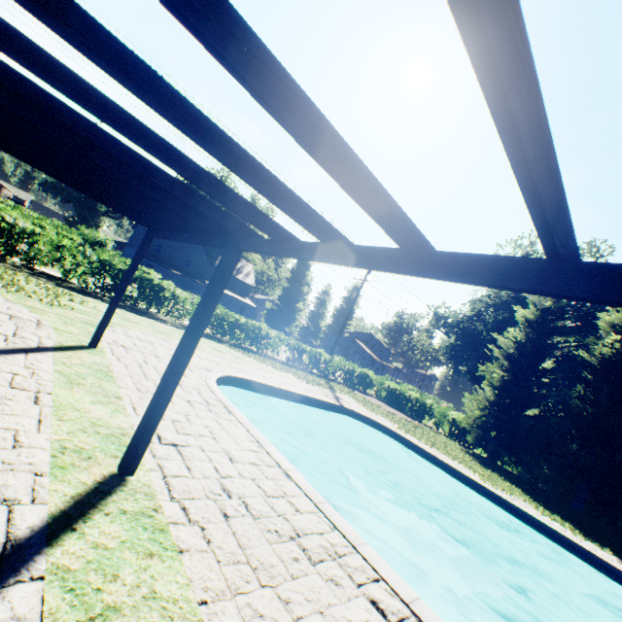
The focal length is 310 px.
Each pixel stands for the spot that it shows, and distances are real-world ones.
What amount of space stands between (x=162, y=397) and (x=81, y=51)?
312cm

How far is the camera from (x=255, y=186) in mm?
2105

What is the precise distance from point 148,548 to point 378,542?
9.78 m

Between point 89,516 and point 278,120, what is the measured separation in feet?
11.7

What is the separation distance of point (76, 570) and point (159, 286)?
594 inches

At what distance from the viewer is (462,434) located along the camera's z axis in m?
22.2

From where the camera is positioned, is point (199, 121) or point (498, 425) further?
point (498, 425)

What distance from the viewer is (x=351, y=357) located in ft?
224

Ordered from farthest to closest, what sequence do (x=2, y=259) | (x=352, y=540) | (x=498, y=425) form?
(x=498, y=425), (x=2, y=259), (x=352, y=540)

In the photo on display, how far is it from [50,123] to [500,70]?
13.5ft

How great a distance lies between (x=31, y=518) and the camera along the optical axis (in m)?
2.53

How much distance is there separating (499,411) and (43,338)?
22.1 meters

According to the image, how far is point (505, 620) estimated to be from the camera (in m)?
8.71

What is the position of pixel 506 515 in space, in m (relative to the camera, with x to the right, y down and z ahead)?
(6.85, 7.16, 10.88)

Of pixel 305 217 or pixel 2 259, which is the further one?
pixel 2 259

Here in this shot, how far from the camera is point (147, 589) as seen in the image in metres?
2.39

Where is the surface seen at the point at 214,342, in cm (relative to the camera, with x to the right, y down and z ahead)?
(-512, 167, 1647)

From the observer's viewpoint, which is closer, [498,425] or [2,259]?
[2,259]

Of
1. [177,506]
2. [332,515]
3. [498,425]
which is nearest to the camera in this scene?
[177,506]

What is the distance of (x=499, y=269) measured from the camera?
1.53 metres

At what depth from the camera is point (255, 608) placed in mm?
2633

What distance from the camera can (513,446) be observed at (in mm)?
17562

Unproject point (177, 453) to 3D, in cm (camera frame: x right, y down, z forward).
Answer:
(-191, 203, 443)
